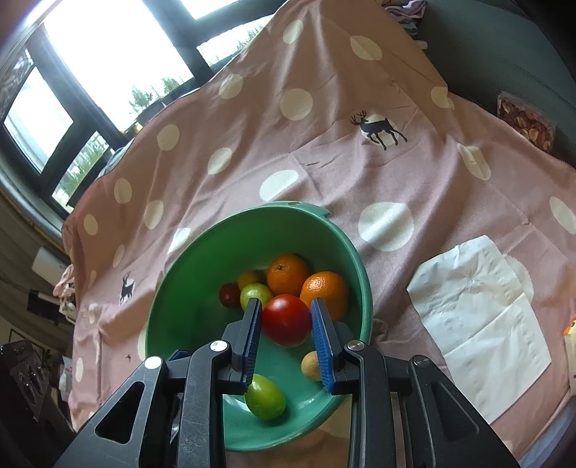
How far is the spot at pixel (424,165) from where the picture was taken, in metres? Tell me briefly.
The estimated depth of the spot at pixel (424,165) from the camera is 0.258 m.
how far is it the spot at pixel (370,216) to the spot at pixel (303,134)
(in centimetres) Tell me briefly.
The distance from the spot at pixel (370,216) to the spot at pixel (303,134) is 22.8 cm.
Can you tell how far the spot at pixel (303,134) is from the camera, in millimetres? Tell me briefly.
The z-distance from the camera to the spot at pixel (303,134) is 374 mm.
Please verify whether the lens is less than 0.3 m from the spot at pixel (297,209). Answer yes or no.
yes
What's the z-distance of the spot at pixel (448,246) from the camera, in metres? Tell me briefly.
Along the camera's viewing axis, the spot at pixel (448,246) is 0.183 m out.
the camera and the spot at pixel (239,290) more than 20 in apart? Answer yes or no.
no
